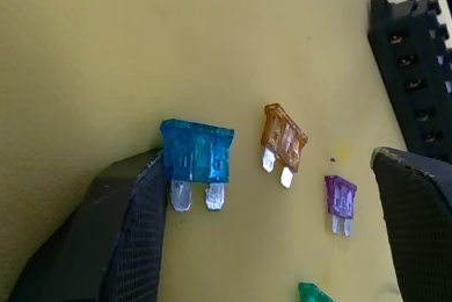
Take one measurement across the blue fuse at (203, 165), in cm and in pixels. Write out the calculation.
Physical size ≈ 1.3 cm
Edges: (165, 165), (227, 165)
Size in pixels = 227 - 165 = 62 px
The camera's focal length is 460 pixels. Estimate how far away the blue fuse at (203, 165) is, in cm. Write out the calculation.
Depth = focal length * physical size / size in pixels = 460 * 1.3 / 62 = 9.6 cm
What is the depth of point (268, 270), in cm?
12.0
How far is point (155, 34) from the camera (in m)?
0.104
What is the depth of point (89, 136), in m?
0.085
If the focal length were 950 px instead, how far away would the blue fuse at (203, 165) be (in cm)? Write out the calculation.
Depth = focal length * physical size / size in pixels = 950 * 1.3 / 62 = 19.9 cm
